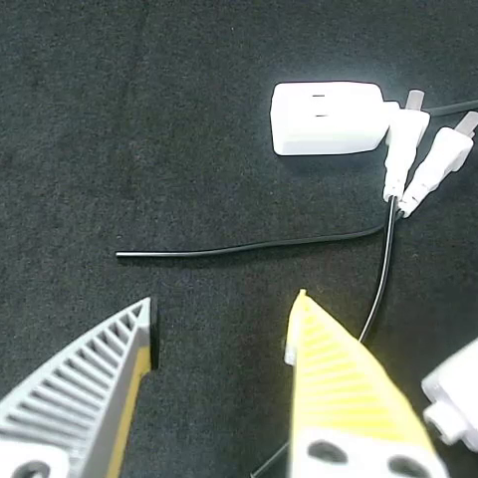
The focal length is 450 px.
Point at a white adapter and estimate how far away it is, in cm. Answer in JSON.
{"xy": [334, 117], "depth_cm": 20.0}
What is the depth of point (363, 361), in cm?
9.8
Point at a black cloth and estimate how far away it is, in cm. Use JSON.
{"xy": [53, 134], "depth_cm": 23.2}
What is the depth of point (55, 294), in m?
0.196
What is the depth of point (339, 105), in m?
0.202
